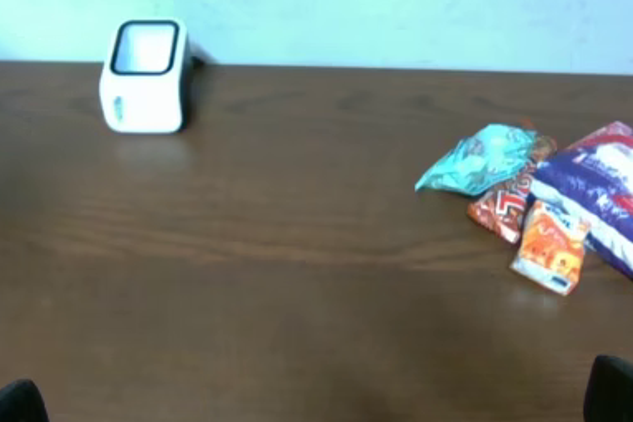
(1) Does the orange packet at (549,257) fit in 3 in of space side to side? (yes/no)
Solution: Yes
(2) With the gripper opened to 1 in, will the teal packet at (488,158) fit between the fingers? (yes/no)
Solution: No
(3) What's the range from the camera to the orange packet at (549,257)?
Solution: 17.2 in
